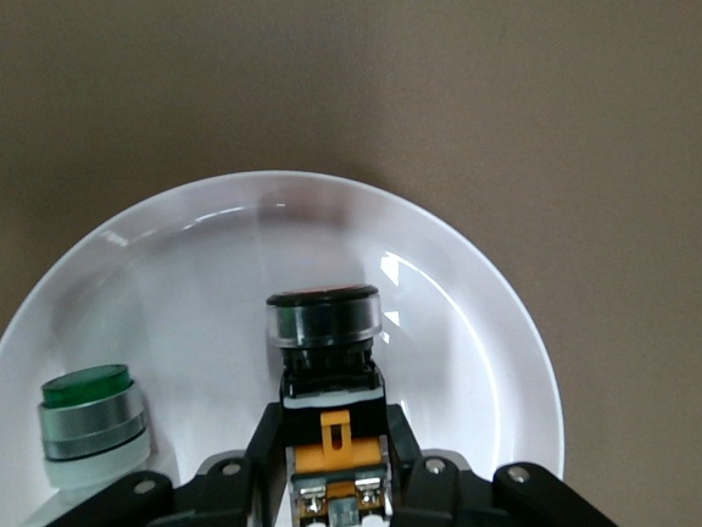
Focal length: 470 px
the switch located at x=329, y=329 vs the point at x=53, y=243 nearer camera:
The switch located at x=329, y=329.
the green cap observed depth:
13.0 cm.
depth to the plate located at x=474, y=329:
16.0 cm.
nearer of the point at x=193, y=314 and the point at x=373, y=482:
The point at x=373, y=482.
camera depth of the point at x=625, y=304:
17.2 cm.
